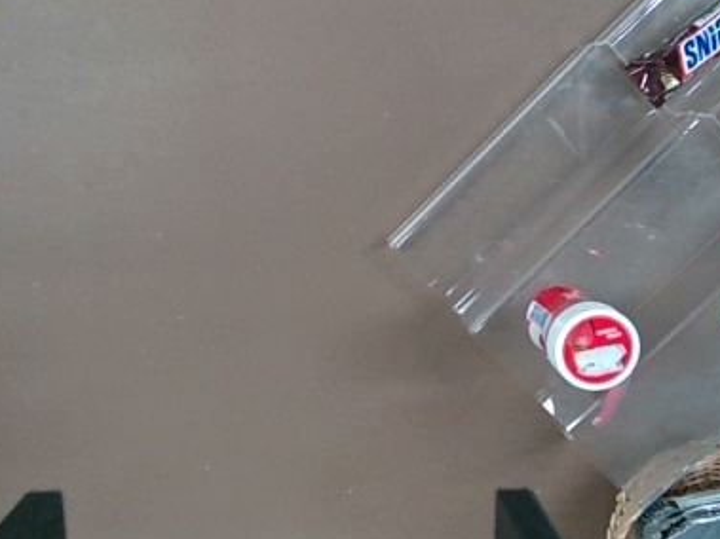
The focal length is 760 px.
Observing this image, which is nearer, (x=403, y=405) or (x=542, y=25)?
(x=542, y=25)

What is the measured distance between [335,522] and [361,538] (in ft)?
0.086

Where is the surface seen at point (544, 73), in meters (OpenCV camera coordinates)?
(0.143, -0.153, 0.585)

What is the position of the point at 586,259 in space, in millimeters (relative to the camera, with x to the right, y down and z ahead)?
(179, -9, 604)

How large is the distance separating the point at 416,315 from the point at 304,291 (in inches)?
3.67

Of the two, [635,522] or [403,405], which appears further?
[403,405]

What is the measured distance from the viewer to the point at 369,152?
0.596m

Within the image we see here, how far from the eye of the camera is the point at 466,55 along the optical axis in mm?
583

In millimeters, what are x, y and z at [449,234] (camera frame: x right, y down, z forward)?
(71, -28, 606)

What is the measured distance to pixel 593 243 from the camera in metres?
0.602

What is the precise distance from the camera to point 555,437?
2.094 ft

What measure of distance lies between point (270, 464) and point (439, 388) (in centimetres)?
15.6

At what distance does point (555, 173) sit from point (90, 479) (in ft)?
1.517

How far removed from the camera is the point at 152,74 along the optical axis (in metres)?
0.583

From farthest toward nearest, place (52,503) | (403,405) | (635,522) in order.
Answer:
(403,405) > (635,522) > (52,503)

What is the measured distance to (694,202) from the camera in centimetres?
60.0

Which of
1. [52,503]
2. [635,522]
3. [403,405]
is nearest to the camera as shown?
[52,503]

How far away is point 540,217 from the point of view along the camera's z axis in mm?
601

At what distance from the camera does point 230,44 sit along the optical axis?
0.579 m

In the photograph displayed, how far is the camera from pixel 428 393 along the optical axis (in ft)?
2.067

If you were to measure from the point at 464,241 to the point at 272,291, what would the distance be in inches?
6.29

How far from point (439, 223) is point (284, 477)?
0.251 metres

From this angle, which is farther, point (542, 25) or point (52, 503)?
point (542, 25)
